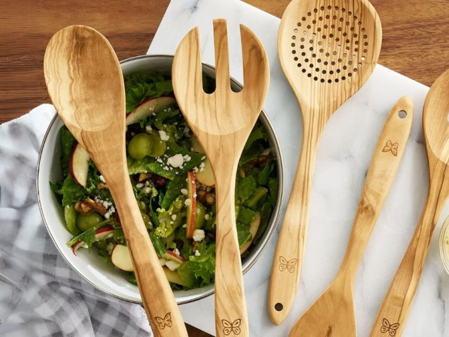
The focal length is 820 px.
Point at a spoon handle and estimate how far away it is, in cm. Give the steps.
Position in the image: (295, 223)
Edge pixels: (276, 324), (315, 111)
Apparent span = sqrt((315 - 276)^2 + (324 - 111)^2) = 217 px
Real span: about 19.9 cm
Distance = focal length * real span / apparent span = 820 * 19.9 / 217 = 75.2 cm
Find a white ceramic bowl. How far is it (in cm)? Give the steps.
Position in the image: (95, 262)
Edge pixels: (47, 230), (279, 150)
Apparent span = sqrt((279 - 47)^2 + (230 - 150)^2) = 245 px
Real span: about 21.3 cm
Distance = focal length * real span / apparent span = 820 * 21.3 / 245 = 71.3 cm
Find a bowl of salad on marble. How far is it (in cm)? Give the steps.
Position in the image: (156, 192)
Edge pixels: (40, 203), (281, 177)
Apparent span = sqrt((281 - 40)^2 + (203 - 177)^2) = 242 px
Real span: about 22.0 cm
Distance = focal length * real span / apparent span = 820 * 22.0 / 242 = 74.5 cm
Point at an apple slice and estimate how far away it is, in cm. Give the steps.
Position in the image: (191, 204)
Edge pixels: (190, 237), (191, 170)
Apparent span = sqrt((191 - 190)^2 + (237 - 170)^2) = 67 px
Real span: about 6.1 cm
Distance = focal length * real span / apparent span = 820 * 6.1 / 67 = 74.7 cm
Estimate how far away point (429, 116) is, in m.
0.767
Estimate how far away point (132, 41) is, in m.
0.832
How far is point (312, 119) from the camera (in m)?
0.767
